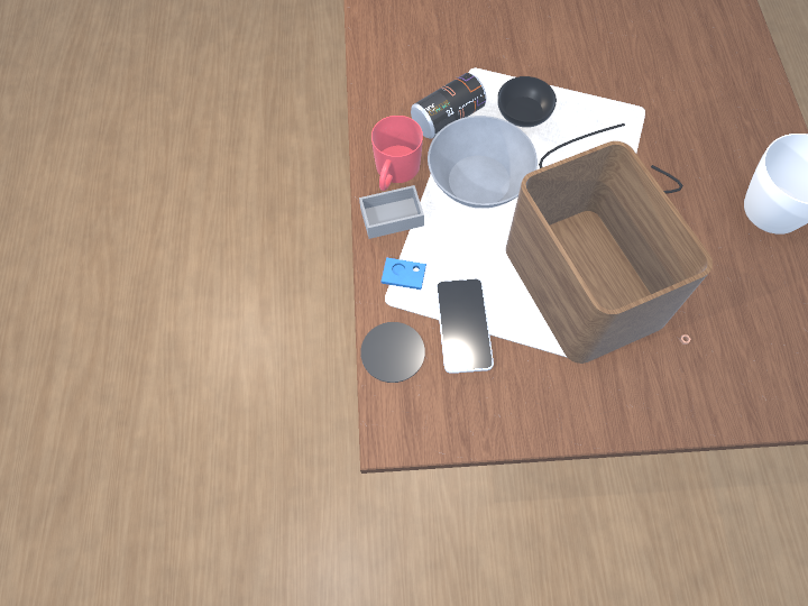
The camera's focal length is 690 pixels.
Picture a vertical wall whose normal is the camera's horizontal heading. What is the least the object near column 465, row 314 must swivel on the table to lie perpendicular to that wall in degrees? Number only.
3
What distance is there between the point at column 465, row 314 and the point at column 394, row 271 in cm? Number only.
14
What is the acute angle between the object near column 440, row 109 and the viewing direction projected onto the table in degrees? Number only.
55
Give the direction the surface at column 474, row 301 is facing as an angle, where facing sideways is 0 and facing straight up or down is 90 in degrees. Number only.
90
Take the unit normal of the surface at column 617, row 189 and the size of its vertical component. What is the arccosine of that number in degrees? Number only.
90
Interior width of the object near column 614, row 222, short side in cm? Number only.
16
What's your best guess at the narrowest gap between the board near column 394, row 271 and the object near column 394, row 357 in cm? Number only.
6
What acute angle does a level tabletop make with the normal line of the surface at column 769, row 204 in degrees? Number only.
8
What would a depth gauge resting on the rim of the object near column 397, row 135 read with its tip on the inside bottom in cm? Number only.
7
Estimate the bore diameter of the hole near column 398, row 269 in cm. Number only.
2
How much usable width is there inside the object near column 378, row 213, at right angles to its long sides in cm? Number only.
5
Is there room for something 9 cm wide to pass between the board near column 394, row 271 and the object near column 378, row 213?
No
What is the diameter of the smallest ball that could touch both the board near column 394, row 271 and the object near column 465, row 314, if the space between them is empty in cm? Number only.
2
